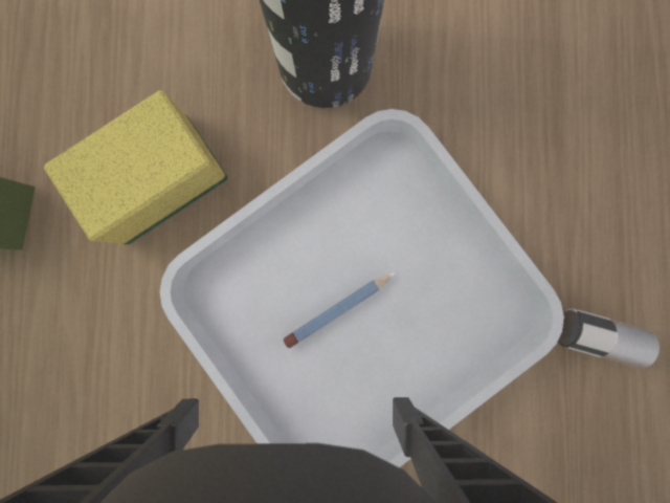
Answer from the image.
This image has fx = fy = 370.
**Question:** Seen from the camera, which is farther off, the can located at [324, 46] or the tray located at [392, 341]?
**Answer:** the tray

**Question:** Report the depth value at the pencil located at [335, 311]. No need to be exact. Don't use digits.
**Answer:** twenty-five centimetres

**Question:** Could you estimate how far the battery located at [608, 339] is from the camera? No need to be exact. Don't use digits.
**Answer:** twenty-three centimetres

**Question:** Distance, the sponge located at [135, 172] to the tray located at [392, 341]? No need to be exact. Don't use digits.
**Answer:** nineteen centimetres

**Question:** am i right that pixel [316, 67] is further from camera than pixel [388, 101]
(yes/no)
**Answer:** no

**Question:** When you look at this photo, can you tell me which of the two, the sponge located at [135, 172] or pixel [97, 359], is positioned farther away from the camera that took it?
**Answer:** pixel [97, 359]

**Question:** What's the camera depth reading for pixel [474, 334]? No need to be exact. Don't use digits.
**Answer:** twenty-five centimetres

